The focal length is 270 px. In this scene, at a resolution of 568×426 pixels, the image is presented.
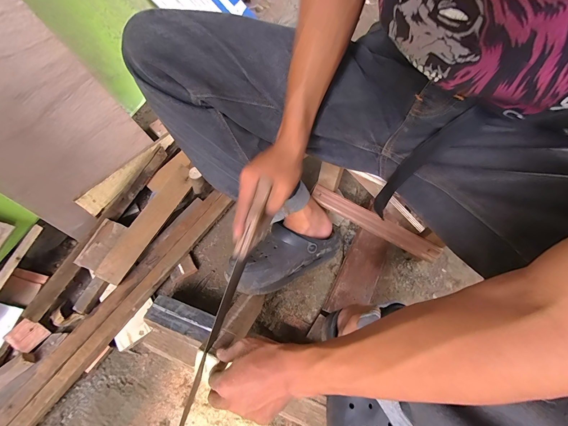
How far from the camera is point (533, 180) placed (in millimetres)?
241

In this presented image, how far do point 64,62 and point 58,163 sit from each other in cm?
23.0

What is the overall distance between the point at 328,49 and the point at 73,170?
636 millimetres

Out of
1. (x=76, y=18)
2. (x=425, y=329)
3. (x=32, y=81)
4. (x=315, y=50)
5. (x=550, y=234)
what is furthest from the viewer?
(x=76, y=18)

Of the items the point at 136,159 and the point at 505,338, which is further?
the point at 136,159

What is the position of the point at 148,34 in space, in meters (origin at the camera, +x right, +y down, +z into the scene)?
(-0.171, -0.226, 0.343)

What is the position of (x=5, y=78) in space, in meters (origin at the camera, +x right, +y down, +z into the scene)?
(-0.550, -0.265, 0.536)

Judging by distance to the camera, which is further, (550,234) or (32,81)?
(32,81)

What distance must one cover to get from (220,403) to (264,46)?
1.560ft

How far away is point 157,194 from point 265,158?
1.259 ft

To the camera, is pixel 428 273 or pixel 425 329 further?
pixel 428 273

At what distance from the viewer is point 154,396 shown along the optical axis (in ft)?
1.77

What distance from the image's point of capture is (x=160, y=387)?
1.804 feet

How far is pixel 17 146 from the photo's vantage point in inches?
21.97

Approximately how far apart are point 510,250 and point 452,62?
178 millimetres

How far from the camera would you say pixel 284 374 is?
0.30 metres

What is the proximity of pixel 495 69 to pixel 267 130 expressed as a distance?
0.984ft

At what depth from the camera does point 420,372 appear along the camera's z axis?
195 millimetres

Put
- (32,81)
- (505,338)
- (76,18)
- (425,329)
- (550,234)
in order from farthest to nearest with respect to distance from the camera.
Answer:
(76,18), (32,81), (550,234), (425,329), (505,338)

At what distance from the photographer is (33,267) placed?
0.66 meters

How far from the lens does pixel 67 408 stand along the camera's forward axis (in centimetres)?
53.5

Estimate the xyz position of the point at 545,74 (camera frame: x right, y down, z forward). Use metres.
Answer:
(0.179, -0.095, 0.186)

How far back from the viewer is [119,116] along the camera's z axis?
2.363 feet
